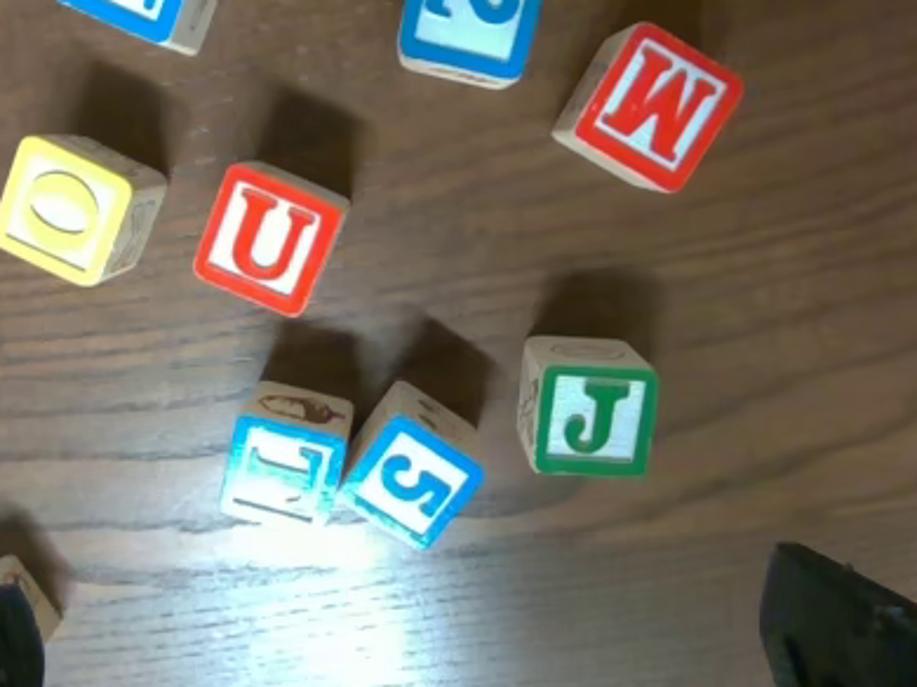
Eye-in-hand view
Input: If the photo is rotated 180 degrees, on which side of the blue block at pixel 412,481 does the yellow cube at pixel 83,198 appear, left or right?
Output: right
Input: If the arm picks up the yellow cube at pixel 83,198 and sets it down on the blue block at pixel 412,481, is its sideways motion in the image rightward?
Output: yes
